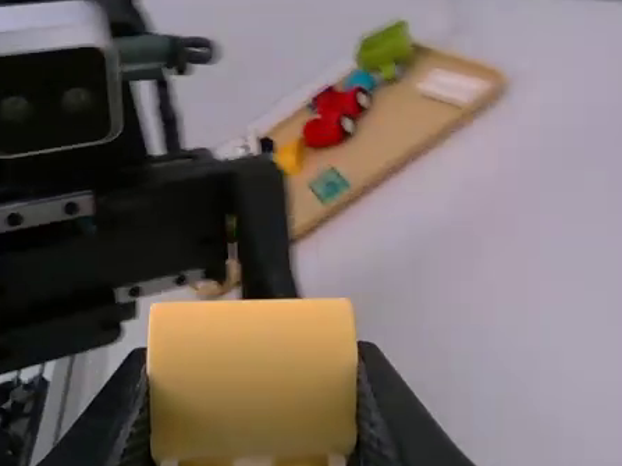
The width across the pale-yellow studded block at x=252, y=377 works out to 3 cm.
